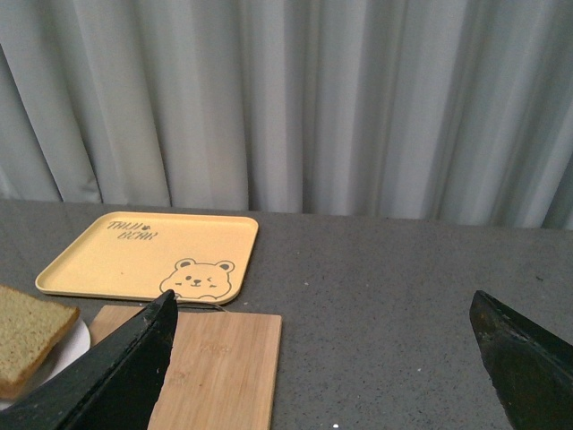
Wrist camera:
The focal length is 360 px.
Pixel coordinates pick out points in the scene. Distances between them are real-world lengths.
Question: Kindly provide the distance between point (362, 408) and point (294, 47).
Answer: 20.7 inches.

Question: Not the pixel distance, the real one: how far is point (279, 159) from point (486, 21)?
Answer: 15.7 inches.

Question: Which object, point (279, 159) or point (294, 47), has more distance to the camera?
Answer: Point (279, 159).

